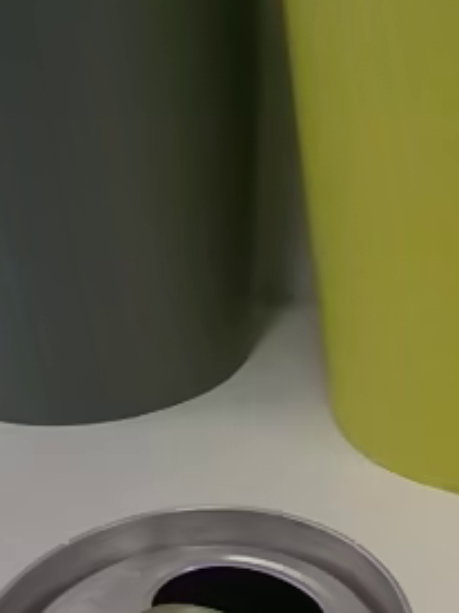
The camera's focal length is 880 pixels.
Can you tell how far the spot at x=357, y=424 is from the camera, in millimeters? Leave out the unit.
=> 339
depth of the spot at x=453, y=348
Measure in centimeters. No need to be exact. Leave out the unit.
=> 29
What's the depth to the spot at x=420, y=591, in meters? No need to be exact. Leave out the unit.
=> 0.26
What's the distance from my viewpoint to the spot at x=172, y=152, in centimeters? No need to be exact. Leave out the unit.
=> 35
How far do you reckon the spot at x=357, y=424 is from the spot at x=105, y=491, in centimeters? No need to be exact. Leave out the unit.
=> 10
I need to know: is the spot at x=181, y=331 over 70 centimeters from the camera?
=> nope
